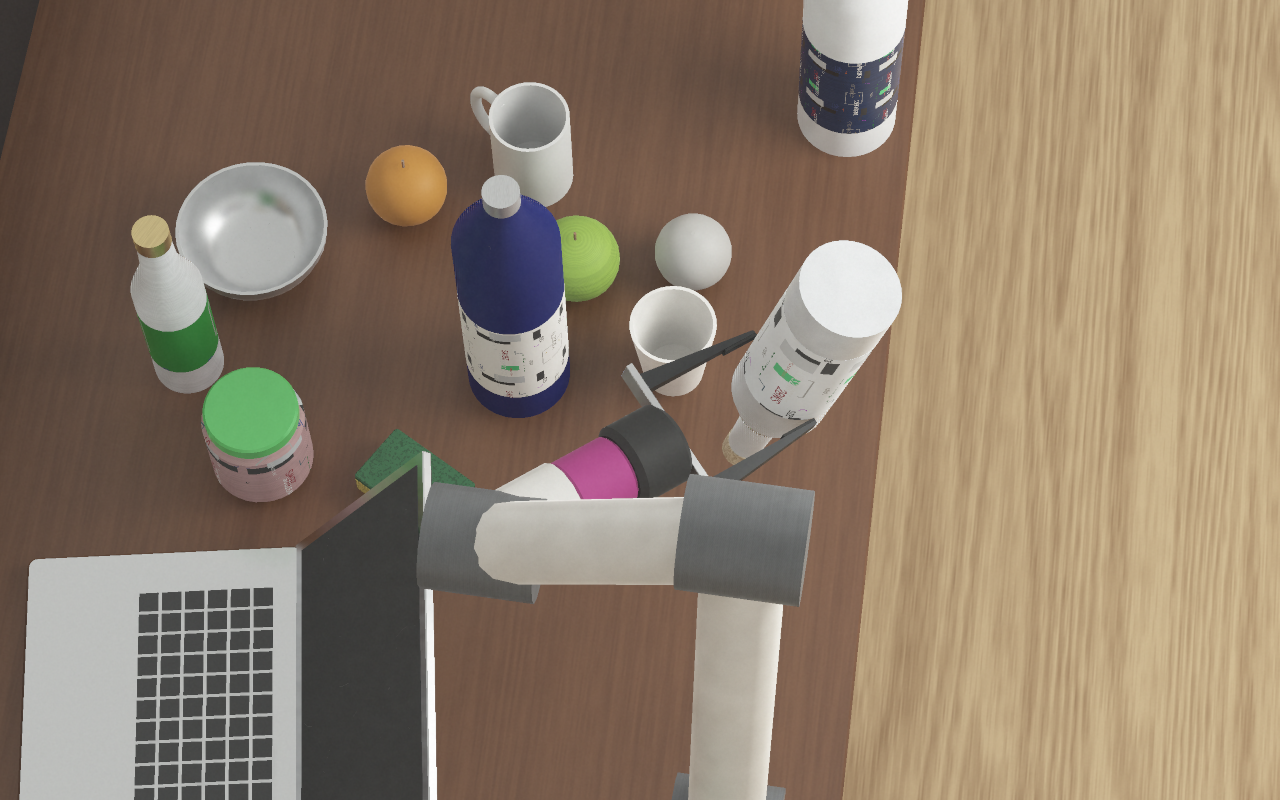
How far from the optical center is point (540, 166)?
9.269 feet

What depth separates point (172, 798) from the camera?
2636mm

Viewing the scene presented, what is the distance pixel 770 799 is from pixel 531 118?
2.353 feet

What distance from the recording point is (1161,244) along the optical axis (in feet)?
12.123

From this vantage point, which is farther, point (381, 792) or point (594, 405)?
point (594, 405)

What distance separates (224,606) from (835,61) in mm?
689

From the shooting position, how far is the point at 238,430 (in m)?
2.687

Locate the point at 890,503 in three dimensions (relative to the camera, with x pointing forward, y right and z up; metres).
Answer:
(3.557, 0.273, -0.113)

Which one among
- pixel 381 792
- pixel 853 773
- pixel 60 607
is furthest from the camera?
pixel 853 773

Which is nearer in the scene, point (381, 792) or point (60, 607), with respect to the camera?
point (381, 792)

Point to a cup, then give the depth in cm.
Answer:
(672, 332), 280.8 cm

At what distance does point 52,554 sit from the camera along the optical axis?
9.012 feet

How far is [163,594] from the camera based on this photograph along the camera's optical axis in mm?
2715

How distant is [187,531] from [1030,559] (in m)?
1.114

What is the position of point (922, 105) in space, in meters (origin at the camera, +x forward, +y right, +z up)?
(3.780, 0.327, 0.341)

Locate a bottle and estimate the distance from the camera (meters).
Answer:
(174, 311), 2.685 meters

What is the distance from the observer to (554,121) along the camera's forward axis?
2.871 m

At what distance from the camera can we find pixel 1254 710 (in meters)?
3.445

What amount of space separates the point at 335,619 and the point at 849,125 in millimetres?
637
